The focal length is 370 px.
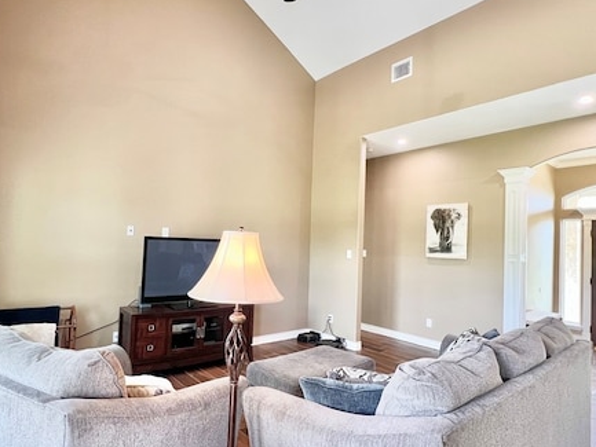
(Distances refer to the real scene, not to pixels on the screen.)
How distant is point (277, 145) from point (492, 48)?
2598 mm

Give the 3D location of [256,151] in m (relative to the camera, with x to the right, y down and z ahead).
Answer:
(-0.56, -0.93, 4.79)

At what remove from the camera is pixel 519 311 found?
4.26 metres

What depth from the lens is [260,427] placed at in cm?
158

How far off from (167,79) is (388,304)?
427 centimetres

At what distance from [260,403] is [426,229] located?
4.20 meters

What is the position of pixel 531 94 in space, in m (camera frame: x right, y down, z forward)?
(2.08, -1.16, 3.47)

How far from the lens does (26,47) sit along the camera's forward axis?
10.7 ft

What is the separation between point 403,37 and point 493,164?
1858 mm

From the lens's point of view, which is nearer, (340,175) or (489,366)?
(489,366)

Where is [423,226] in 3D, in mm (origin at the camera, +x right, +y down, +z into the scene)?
(1735, 46, 5291)

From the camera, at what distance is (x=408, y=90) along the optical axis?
430 cm

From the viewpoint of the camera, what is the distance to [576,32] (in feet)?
10.4

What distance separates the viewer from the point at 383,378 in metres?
1.73

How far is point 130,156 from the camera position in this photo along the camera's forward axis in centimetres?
376

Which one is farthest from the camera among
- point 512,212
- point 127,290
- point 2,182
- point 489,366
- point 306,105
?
point 306,105

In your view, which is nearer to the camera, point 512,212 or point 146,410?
point 146,410

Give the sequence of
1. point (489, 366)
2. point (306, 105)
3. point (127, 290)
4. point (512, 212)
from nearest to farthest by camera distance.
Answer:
1. point (489, 366)
2. point (127, 290)
3. point (512, 212)
4. point (306, 105)

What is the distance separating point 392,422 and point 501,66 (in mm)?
3535

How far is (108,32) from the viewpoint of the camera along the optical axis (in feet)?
12.1

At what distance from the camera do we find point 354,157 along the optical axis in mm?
4878

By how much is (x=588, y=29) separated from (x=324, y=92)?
303cm
